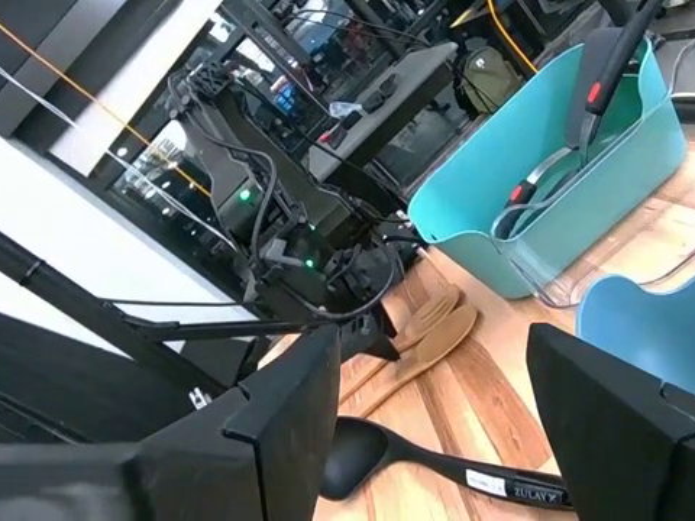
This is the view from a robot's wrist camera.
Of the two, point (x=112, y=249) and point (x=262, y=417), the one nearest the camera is point (x=262, y=417).
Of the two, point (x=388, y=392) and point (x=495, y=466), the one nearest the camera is point (x=495, y=466).
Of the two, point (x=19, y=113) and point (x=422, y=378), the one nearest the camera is point (x=422, y=378).
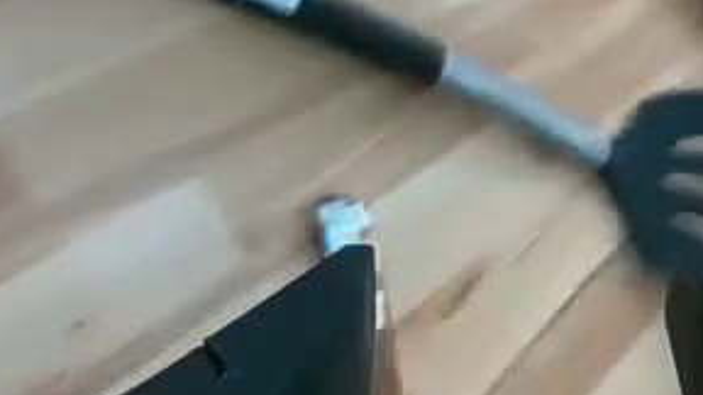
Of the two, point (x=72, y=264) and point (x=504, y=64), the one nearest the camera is point (x=72, y=264).
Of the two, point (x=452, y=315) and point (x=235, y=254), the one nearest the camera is point (x=235, y=254).
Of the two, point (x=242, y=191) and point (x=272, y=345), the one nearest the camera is point (x=272, y=345).
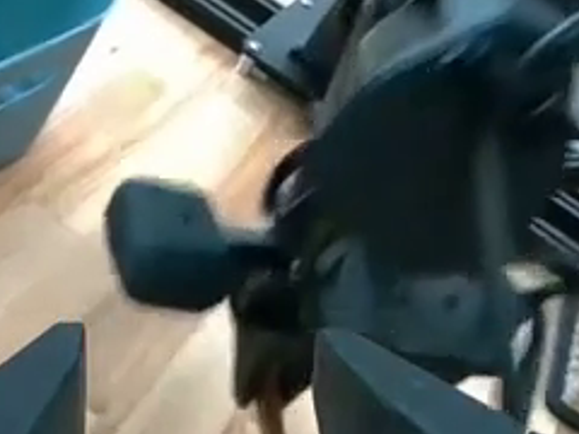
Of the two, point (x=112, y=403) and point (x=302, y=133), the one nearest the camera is point (x=112, y=403).
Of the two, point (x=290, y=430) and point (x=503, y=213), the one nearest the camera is point (x=503, y=213).
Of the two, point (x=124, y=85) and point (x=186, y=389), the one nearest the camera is point (x=186, y=389).
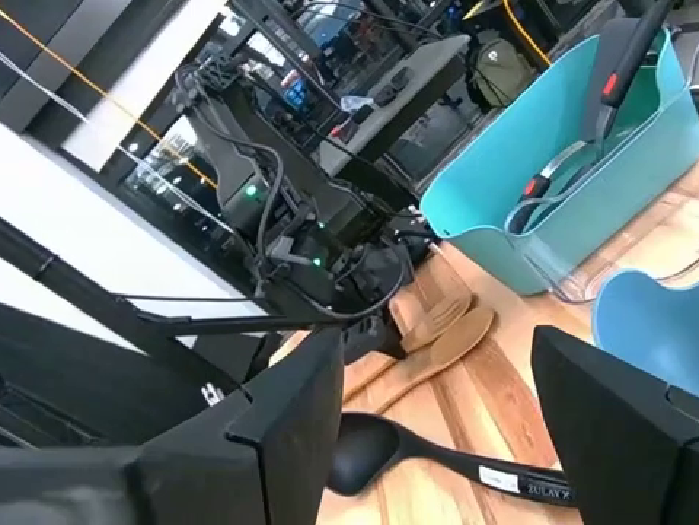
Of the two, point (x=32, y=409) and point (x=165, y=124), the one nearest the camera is point (x=32, y=409).
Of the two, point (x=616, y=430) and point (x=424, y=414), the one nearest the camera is point (x=616, y=430).
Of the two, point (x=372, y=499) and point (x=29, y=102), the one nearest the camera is point (x=372, y=499).
